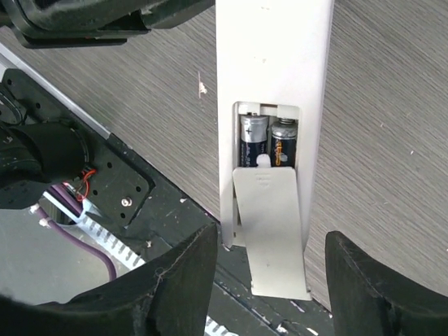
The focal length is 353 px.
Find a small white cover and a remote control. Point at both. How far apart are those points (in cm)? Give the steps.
Small white cover: pixel (272, 232), depth: about 13.8 cm
Remote control: pixel (275, 57), depth: about 11.1 cm
Offset across the image: about 5.8 cm
Depth offset = 13.8 - 11.1 = 2.7 cm
Total distance = sqrt(offset across the image^2 + depth offset^2) = sqrt(5.8^2 + 2.7^2) = 6.4 cm
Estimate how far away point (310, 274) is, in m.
0.358
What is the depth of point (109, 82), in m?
0.352
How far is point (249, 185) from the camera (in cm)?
13.1
